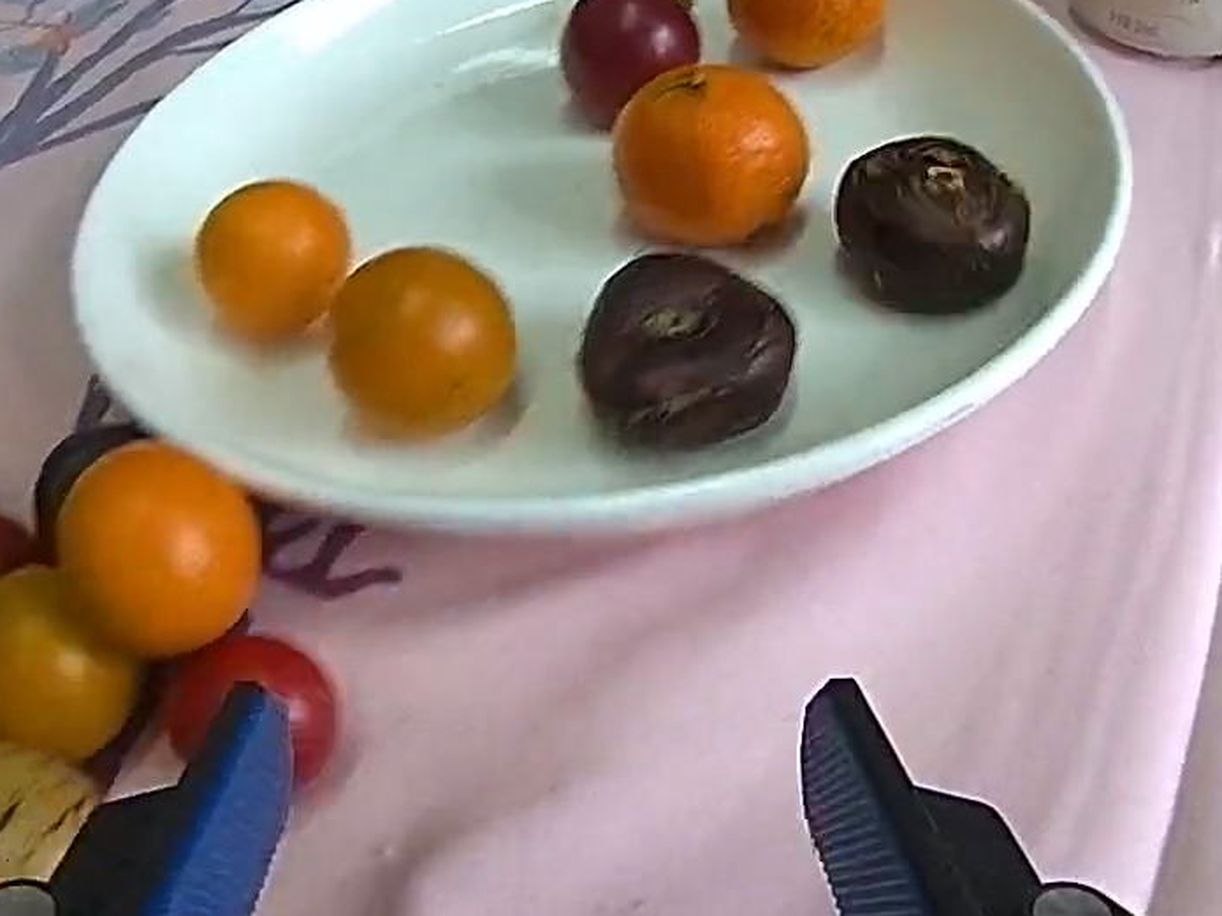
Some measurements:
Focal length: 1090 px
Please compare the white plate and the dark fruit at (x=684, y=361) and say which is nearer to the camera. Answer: the dark fruit
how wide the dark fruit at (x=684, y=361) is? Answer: 3.9 centimeters
